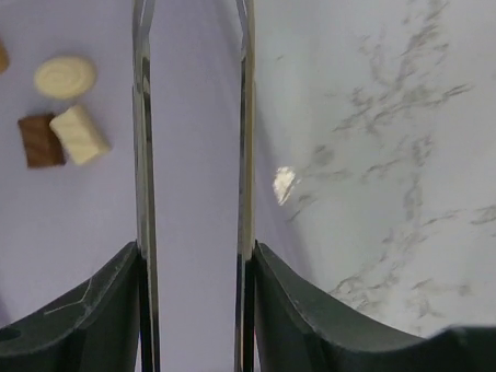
Measure the gap from the fingertips to the chocolate at 42,146. Report lengths in centimetres.
Answer: 16.7 centimeters
